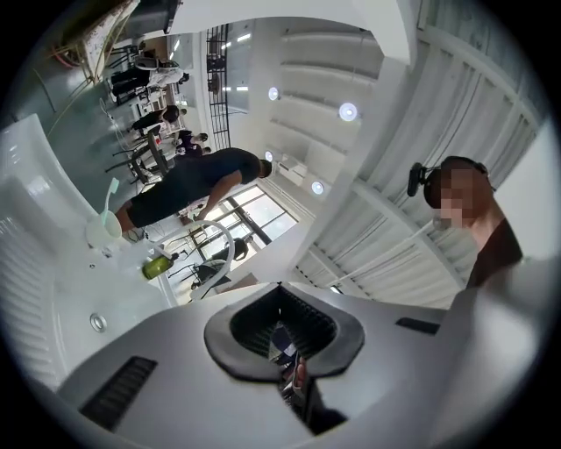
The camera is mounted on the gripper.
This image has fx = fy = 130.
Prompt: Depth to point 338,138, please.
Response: I'd say 4.24 meters.

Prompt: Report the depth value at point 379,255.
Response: About 1.85 meters.

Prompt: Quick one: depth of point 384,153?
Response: 1.18 meters.

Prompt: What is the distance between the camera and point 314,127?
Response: Close to 4.72 meters.

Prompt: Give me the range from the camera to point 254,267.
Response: About 4.41 meters from the camera.

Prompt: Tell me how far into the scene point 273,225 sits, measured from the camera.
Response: Somewhere near 5.96 meters.

